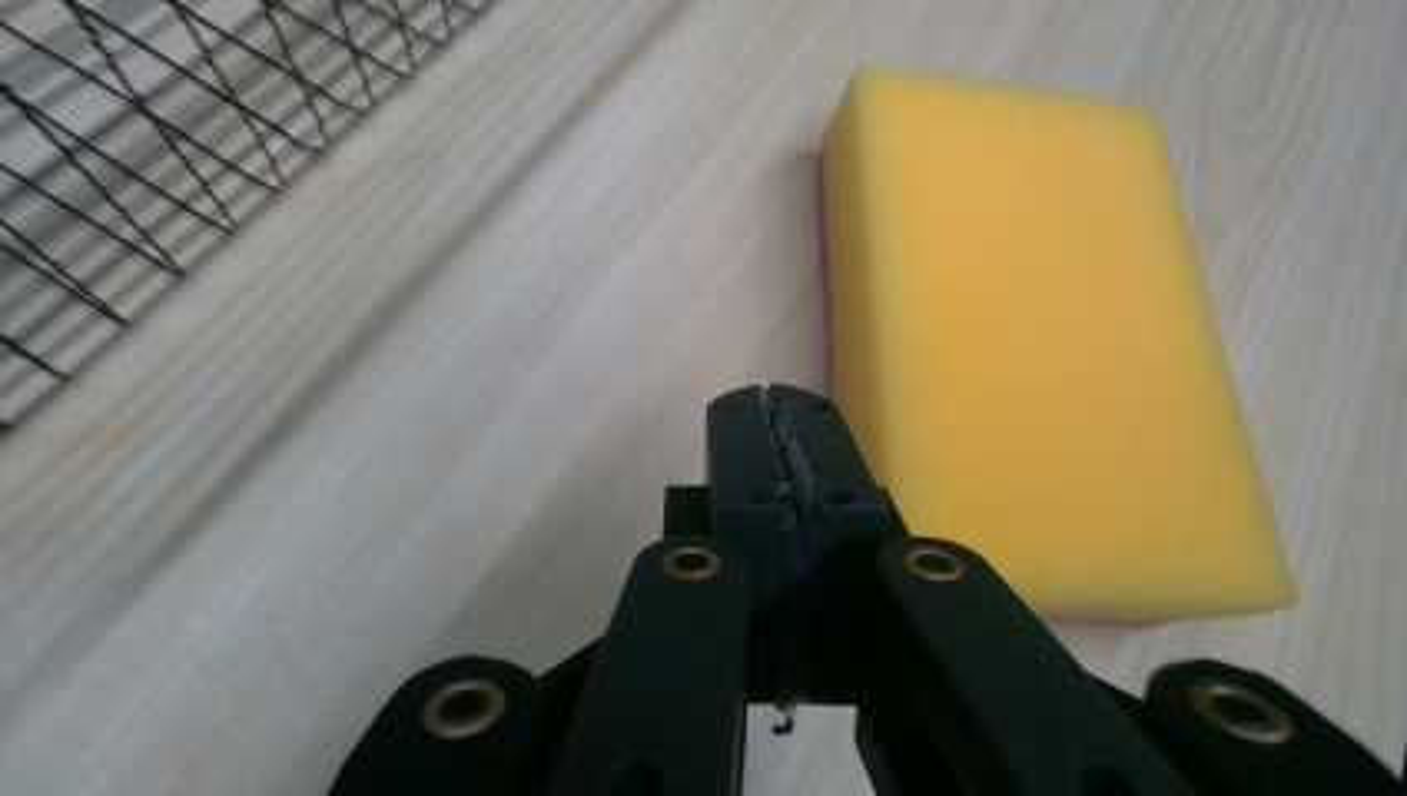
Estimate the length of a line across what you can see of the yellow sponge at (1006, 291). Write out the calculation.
True size: about 11.0 cm
Edge pixels: (946, 82), (1100, 617)
Apparent size = sqrt((1100 - 946)^2 + (617 - 82)^2) = 557 px
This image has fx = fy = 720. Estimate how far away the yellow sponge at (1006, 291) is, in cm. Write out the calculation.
Distance from the camera = focal length * true size / apparent size = 720 * 11.0 / 557 = 14.2 cm
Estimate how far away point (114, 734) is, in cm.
11.4
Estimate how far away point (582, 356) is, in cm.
14.9
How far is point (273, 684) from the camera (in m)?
0.120
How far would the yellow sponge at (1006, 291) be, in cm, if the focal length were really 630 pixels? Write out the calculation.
Distance from the camera = focal length * true size / apparent size = 630 * 11.0 / 557 = 12.4 cm
